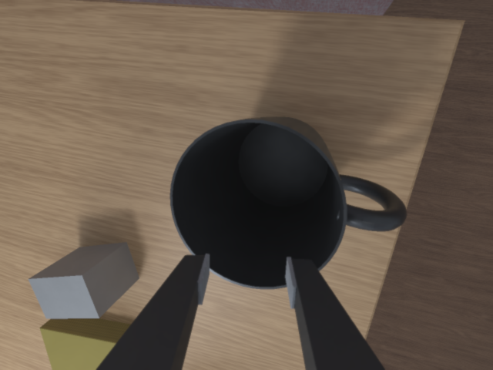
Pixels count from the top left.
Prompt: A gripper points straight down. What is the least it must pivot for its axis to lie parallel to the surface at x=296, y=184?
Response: 90°

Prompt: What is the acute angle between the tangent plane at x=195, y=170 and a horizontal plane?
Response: 87°

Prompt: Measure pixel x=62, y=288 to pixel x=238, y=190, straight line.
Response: 16.9 cm

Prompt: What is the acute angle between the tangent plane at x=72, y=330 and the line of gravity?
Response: 2°

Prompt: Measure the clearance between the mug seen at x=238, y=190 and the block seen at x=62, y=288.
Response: 13.2 cm

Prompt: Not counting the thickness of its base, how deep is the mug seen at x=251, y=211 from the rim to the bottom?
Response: 9.6 cm

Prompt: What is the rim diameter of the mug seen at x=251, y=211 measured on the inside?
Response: 7.9 cm

